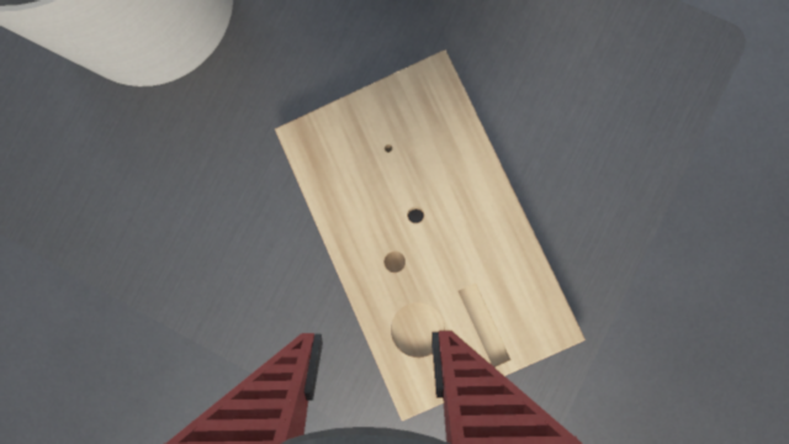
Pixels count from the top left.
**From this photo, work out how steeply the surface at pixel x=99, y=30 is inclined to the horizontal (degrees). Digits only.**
88

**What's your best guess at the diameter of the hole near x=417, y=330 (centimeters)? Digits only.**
2.5

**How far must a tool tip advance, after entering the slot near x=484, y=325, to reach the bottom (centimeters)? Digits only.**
0.4

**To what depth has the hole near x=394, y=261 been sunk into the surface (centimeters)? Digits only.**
0.7

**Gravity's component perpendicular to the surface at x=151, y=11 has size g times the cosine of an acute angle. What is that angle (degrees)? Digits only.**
88

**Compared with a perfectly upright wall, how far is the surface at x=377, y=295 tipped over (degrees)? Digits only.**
90

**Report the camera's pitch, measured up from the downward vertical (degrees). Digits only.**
6

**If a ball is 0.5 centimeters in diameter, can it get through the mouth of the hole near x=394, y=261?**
Yes

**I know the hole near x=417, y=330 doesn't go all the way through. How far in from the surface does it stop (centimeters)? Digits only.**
0.4

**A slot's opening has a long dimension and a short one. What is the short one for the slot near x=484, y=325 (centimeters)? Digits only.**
0.9

